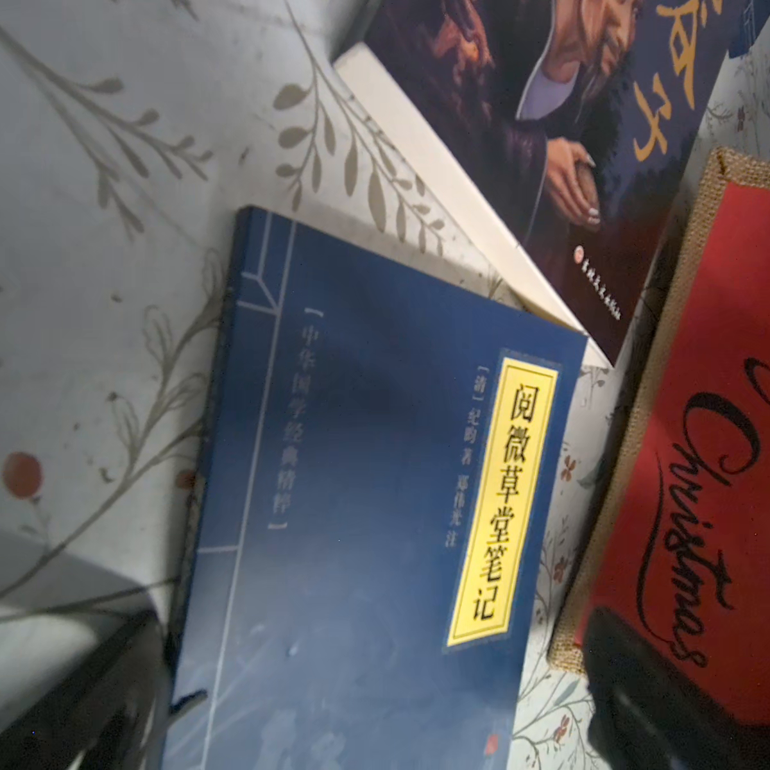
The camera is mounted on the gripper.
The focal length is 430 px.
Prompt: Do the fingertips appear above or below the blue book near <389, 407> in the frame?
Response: below

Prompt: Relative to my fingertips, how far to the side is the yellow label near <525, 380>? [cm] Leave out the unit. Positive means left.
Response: -5.0

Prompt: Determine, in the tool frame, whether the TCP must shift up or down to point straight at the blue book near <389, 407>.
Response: up

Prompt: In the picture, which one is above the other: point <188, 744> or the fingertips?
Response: the fingertips

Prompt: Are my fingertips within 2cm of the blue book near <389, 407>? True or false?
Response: false

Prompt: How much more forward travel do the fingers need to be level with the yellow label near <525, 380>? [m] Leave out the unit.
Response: 0.061

